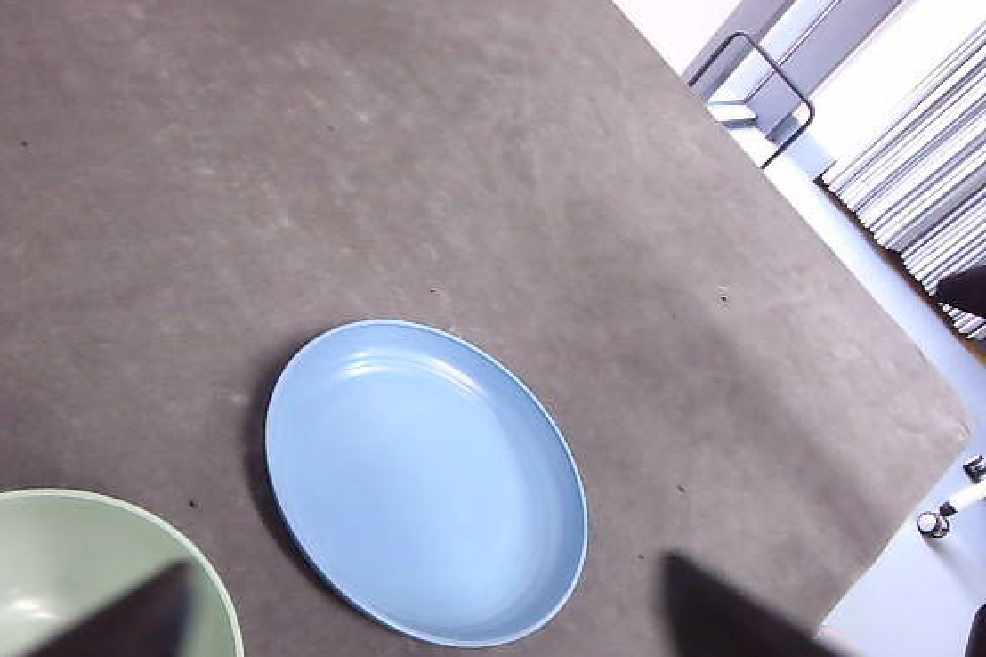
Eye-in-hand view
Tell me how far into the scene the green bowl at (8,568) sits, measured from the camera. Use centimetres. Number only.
31.8
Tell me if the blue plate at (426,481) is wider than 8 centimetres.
yes
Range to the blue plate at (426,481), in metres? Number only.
0.466
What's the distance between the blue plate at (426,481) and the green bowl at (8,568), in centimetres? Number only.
22.1
